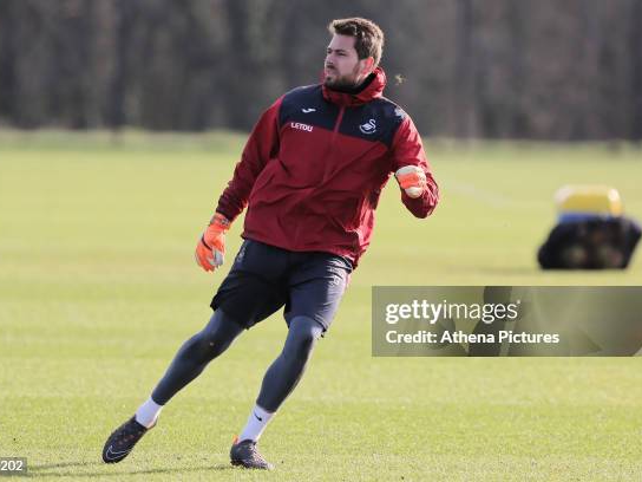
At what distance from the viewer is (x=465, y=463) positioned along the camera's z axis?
1603 cm

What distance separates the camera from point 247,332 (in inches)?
1080

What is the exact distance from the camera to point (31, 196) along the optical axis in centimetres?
6704

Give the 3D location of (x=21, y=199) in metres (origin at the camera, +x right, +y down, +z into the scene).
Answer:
(-6.01, -0.84, 65.35)

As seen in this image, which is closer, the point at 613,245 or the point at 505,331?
the point at 505,331

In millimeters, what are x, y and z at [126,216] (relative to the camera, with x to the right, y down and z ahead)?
(-3448, -430, 57829)

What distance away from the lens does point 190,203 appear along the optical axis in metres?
65.1

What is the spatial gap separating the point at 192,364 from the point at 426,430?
317cm

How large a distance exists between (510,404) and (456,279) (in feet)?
53.0

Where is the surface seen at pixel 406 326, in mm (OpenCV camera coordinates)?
(626, 626, 23815)

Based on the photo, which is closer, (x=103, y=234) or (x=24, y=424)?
(x=24, y=424)

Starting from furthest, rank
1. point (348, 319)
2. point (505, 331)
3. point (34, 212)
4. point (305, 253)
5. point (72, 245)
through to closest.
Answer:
point (34, 212), point (72, 245), point (348, 319), point (505, 331), point (305, 253)

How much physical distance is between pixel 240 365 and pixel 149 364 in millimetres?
724

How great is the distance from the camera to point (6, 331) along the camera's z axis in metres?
26.3

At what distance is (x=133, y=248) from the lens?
44.2 m

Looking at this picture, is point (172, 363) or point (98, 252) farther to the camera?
point (98, 252)

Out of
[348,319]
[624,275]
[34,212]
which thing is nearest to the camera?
[348,319]

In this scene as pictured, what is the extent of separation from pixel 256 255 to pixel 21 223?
37788 mm

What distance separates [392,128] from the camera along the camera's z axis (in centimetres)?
1506

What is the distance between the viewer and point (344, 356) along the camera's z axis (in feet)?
80.8

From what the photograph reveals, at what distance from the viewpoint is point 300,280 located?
15.2 meters

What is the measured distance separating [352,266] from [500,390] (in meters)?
6.11

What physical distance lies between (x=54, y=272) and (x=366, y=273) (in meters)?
3.79
